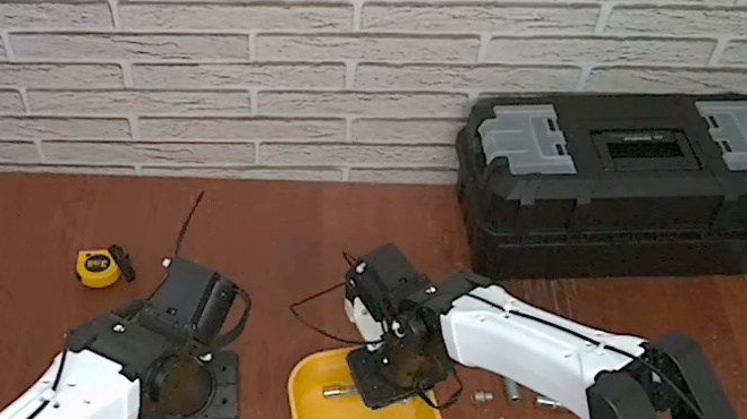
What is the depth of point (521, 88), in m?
1.14
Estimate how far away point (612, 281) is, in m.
1.13
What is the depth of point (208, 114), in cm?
117.0
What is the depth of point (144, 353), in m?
0.60
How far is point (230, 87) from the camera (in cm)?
113.7
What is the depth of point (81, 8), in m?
1.04
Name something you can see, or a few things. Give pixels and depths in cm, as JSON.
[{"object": "black plastic toolbox", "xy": [550, 185], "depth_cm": 100.7}]
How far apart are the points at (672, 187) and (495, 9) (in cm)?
31.3
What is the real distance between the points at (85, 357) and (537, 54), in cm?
77.7
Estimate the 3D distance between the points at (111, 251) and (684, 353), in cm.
76.9
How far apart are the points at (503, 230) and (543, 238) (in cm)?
5.0
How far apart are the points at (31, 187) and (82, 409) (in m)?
0.77
